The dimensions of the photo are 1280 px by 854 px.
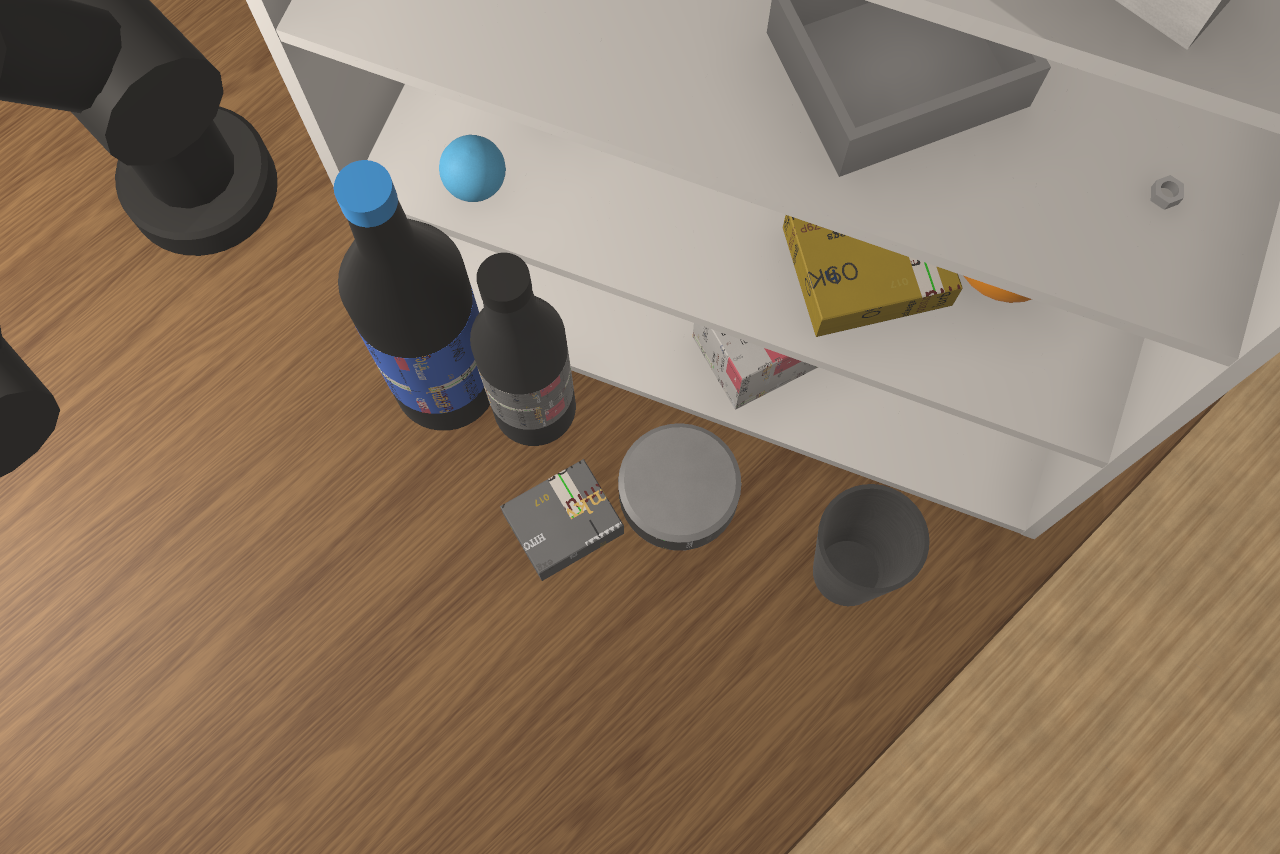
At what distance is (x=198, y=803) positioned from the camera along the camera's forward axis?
0.873 m

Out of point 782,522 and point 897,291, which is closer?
point 897,291

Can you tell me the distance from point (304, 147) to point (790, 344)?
1.502ft

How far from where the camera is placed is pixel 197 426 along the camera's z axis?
3.123 feet

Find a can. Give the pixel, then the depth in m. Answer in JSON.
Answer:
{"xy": [679, 486], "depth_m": 0.902}

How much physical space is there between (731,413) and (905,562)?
0.172m

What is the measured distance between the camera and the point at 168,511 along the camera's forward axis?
3.061ft

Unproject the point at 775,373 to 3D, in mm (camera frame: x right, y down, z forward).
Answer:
(94, -37, 911)

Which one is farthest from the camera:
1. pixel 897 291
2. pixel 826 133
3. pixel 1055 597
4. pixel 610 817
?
pixel 1055 597

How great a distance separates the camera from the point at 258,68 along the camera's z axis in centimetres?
104.1

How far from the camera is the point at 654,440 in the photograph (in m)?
0.912

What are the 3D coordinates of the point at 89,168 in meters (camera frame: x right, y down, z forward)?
(-0.425, -0.200, 1.015)

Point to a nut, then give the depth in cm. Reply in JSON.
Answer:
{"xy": [1170, 185], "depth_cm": 61.3}

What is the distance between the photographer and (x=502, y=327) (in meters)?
0.769

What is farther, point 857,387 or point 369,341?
point 857,387

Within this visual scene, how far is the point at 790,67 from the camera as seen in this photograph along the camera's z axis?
0.627m

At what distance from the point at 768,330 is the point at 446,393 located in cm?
23.1

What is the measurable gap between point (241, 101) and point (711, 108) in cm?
54.2

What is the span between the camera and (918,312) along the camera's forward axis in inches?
30.70
